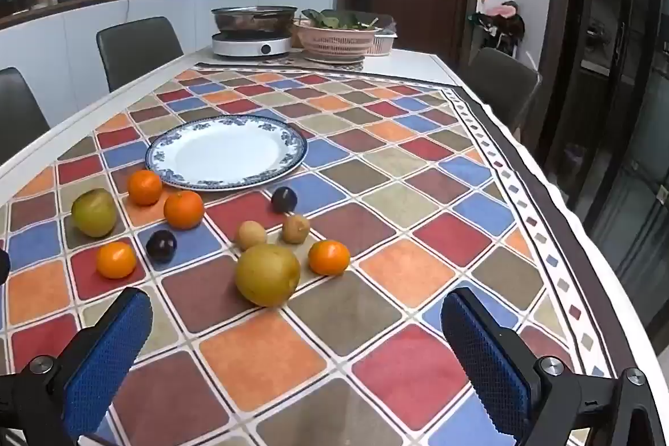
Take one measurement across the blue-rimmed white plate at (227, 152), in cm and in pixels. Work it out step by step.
True size ≈ 21.6 cm
Opposite edges: (144, 156), (307, 150)
Size in the image = √((307 - 144)² + (156 - 150)²) = 163 px
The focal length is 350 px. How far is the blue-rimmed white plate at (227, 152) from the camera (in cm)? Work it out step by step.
Distance = focal length × true size / size in the image = 350 × 21.6 / 163 = 46.4 cm
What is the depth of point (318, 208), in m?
0.373
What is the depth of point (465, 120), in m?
0.628
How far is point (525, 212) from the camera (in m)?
0.374
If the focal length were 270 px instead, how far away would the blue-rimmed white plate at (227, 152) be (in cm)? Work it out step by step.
Distance = focal length × true size / size in the image = 270 × 21.6 / 163 = 35.8 cm
